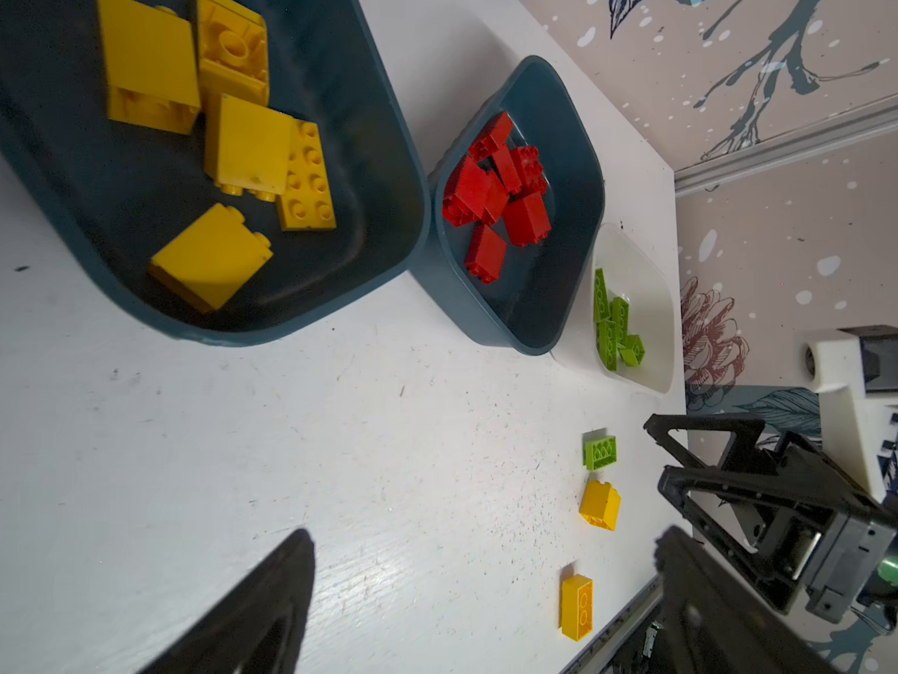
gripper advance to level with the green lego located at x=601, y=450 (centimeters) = 30.1
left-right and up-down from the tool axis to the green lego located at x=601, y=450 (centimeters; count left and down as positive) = [-15.1, 25.6]
